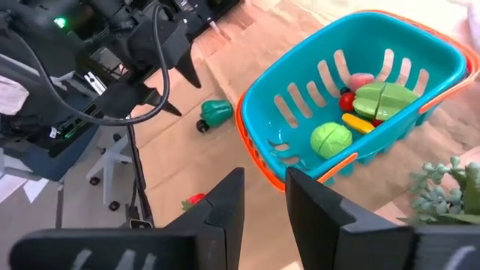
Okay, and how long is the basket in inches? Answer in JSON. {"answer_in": 9.6}
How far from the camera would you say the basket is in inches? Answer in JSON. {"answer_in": 12.4}
